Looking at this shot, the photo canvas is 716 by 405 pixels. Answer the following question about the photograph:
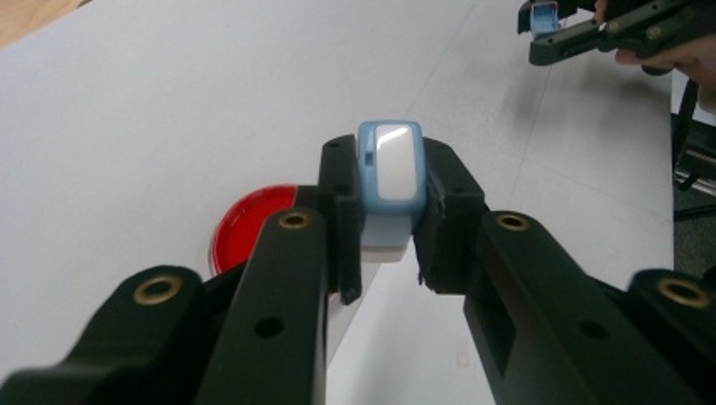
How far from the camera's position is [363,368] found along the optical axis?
0.18 meters

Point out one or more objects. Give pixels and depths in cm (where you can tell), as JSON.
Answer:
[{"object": "small blue-rimmed white case", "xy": [389, 172], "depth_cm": 9.6}, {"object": "red petri dish", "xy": [252, 230]}, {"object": "white table", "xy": [152, 118], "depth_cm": 25.7}]

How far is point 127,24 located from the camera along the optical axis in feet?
1.03

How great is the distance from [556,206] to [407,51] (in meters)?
0.19

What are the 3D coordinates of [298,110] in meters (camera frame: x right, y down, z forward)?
(-0.044, -0.069, 0.275)

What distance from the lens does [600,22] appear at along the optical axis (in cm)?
26.9

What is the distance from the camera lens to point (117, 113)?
0.839 feet

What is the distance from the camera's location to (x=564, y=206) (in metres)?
0.25

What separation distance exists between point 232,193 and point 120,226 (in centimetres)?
6.4

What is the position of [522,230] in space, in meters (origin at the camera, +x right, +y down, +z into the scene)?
(0.035, 0.006, 0.076)

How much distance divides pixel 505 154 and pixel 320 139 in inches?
5.41

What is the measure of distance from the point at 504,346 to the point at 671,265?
0.762 feet

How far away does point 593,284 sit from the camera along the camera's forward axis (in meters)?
0.06

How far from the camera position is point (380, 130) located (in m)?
0.10

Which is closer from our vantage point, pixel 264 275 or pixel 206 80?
pixel 264 275

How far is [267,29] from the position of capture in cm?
33.0

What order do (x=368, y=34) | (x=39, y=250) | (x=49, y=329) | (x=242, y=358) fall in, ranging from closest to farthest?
(x=242, y=358)
(x=49, y=329)
(x=39, y=250)
(x=368, y=34)

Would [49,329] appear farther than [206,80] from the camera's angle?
No
